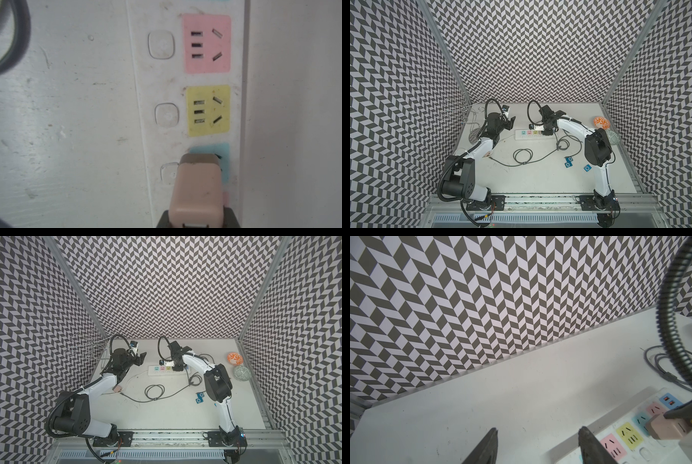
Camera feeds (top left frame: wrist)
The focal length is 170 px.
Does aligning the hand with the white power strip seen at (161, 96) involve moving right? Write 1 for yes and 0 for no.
0
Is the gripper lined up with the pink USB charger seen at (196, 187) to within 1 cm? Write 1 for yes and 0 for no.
0
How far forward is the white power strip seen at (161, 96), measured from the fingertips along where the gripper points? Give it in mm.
53 mm.
